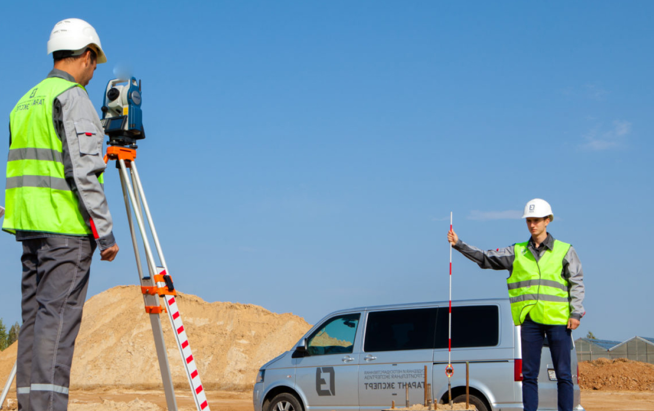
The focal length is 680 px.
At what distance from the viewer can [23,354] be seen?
3.83 m

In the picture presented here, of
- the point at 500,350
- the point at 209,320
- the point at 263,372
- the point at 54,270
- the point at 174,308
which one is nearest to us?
the point at 54,270

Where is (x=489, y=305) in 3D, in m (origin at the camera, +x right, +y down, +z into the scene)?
(2.27, 1.39, 9.53)

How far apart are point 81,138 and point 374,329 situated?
7.26 m

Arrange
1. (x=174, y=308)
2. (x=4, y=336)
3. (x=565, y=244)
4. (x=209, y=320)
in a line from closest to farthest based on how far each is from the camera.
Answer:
(x=174, y=308) < (x=565, y=244) < (x=209, y=320) < (x=4, y=336)

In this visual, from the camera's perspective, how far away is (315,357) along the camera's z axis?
10.7 metres

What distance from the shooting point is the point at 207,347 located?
1097 inches

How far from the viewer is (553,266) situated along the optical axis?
265 inches

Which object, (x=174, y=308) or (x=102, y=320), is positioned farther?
(x=102, y=320)

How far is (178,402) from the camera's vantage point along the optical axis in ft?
60.0

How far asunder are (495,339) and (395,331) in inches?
62.0

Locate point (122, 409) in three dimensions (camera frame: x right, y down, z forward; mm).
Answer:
(-3981, 3981, 13281)

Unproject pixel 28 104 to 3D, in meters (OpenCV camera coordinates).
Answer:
(-1.76, -0.59, 4.03)

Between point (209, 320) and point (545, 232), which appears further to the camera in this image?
point (209, 320)

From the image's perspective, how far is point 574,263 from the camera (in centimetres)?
677

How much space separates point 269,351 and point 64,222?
24.2 m

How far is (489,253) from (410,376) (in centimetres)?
325

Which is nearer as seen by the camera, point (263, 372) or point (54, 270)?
point (54, 270)

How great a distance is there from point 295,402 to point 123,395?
13925 mm

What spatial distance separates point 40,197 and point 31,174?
16 centimetres

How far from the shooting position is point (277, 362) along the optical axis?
11.1 m

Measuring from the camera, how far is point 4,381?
85.3 ft

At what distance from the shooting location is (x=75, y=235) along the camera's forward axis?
12.5ft
